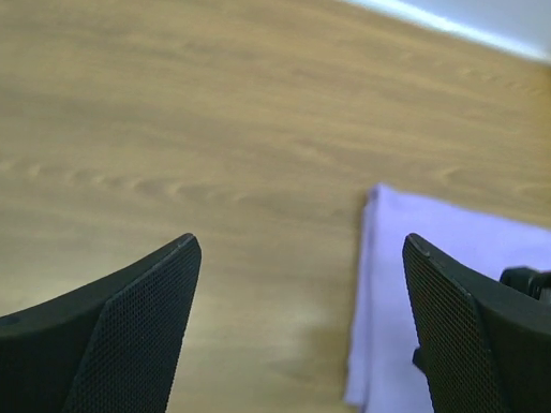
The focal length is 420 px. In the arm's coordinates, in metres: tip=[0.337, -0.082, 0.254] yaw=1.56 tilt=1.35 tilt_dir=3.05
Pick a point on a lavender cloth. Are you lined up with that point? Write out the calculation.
Lavender cloth: at (389, 391)
Spot straight below the gripper: (216, 334)
Offset right in the image: about 0.155 m
Offset up in the image: about -0.042 m
Image right, in the arm's axes = (cos(yaw), sin(yaw)) = (cos(1.56), sin(1.56)) = (0.011, 1.000)
Image up, in the arm's axes = (-sin(yaw), cos(yaw)) = (-1.000, 0.011)
Move = offset right * image right + offset up * image up = 0.155 * (0.011, 1.000) + (-0.042) * (-1.000, 0.011) = (0.044, 0.155) m
Target = tip + move = (0.337, -0.082) + (0.044, 0.155) = (0.381, 0.073) m
Length of the move = sqrt(0.044^2 + 0.155^2) = 0.161 m
Lined up (within 0.02 m)? 0.161 >= 0.02, so no
